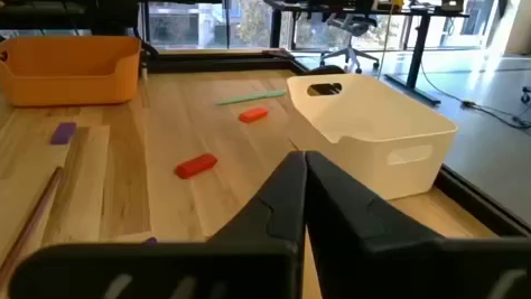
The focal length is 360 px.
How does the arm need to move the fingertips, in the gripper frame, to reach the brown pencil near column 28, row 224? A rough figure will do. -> 23 cm to the left, 15 cm down, 16 cm forward
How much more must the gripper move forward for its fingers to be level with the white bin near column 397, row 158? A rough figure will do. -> 23 cm
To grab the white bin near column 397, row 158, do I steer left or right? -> right
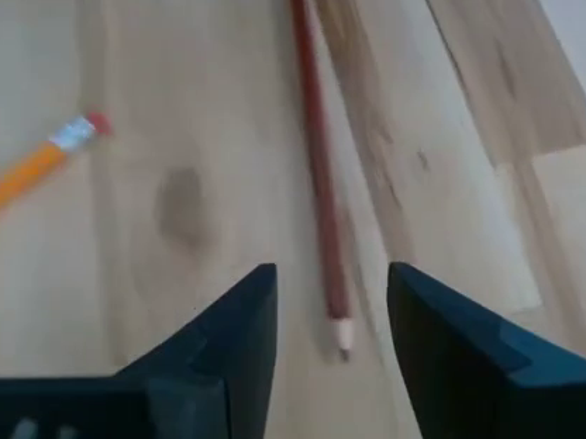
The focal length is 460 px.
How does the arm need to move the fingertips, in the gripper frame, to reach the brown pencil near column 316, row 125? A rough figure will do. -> 0 cm to the left, 2 cm up, 7 cm forward
